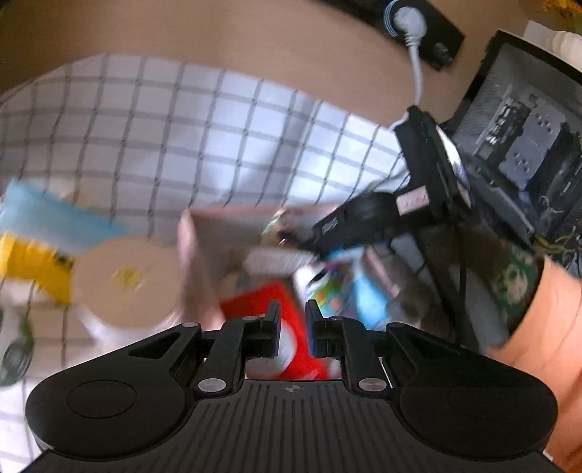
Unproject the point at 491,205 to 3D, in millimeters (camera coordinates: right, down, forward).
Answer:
(296, -59, 320)

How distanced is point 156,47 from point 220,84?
85mm

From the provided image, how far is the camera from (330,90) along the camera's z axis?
303mm

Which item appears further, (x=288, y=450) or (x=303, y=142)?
(x=303, y=142)

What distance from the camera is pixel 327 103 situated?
312 mm

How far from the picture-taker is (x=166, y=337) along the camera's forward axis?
0.265 feet

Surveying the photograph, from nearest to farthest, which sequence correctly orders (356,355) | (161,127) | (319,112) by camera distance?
(356,355) < (161,127) < (319,112)

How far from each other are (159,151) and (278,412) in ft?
0.90

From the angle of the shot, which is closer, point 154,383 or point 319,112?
point 154,383

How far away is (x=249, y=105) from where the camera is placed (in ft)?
0.91

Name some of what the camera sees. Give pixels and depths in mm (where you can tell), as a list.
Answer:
- dark computer case [527, 153]
- colourful packet [338, 287]
- red packet [291, 327]
- power strip [425, 32]: 253 mm

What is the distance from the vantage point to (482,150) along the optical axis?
1.087ft

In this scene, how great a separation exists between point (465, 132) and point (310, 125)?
10.45 inches

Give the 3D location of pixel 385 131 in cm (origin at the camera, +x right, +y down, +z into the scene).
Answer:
(13.7, -16.5, 35.7)

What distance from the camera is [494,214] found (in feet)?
1.04

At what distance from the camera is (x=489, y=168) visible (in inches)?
12.68

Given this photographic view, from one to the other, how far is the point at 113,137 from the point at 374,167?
34.4 centimetres

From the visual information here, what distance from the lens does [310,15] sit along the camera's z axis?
225 millimetres
